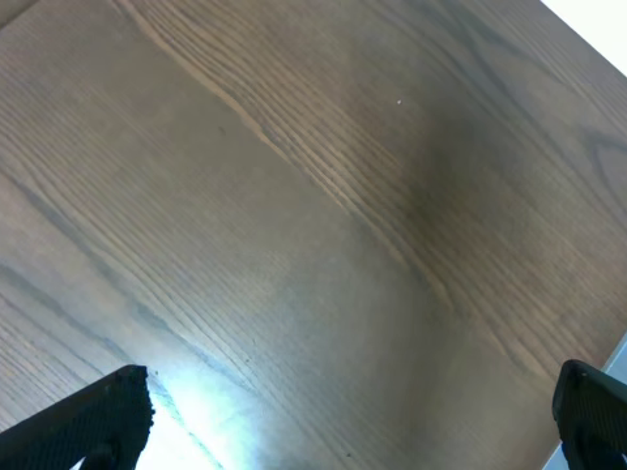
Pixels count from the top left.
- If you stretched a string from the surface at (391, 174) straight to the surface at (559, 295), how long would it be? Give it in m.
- 0.218 metres.
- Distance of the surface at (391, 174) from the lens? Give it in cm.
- 43.4 centimetres.
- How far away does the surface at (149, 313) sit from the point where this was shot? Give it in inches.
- 15.6 inches.
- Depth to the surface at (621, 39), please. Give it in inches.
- 18.0 inches.
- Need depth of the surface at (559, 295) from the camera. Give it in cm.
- 42.5 centimetres.
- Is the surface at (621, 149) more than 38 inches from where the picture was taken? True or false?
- False.
